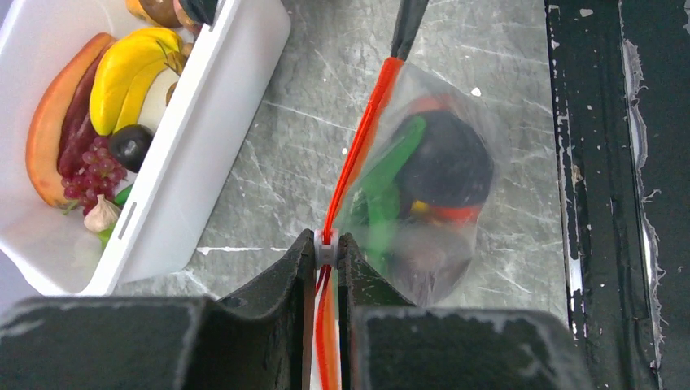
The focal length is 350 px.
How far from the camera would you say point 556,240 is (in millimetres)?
338

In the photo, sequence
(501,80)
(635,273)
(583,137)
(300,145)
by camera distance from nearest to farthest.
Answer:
1. (635,273)
2. (583,137)
3. (501,80)
4. (300,145)

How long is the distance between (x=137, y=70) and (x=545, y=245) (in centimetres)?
55.5

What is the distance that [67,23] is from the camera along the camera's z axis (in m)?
0.464

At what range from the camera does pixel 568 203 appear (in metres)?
0.338

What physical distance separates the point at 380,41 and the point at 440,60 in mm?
78

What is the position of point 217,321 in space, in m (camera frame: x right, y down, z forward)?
(-0.013, 0.012, 0.035)

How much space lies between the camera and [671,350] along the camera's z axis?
11.61 inches

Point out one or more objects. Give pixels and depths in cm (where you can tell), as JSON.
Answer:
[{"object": "zip-top bag", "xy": [439, 252]}, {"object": "yellow banana", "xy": [126, 69], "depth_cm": 47.3}, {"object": "smooth white rectangular tub", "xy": [203, 154], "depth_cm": 39.0}, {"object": "zipper", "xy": [368, 122]}, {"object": "red-orange band", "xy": [452, 214]}]

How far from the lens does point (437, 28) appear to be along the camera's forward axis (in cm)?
40.3

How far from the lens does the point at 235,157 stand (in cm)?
45.4

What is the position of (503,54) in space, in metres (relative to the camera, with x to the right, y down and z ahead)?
(0.172, -0.154, 0.377)

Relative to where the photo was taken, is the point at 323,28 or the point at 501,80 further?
the point at 323,28

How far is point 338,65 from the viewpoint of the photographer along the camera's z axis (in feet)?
1.434

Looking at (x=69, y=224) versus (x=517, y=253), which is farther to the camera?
(x=69, y=224)

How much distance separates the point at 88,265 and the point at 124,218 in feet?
0.406

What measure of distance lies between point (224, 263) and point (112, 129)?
0.255 m

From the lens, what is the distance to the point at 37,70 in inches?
17.95
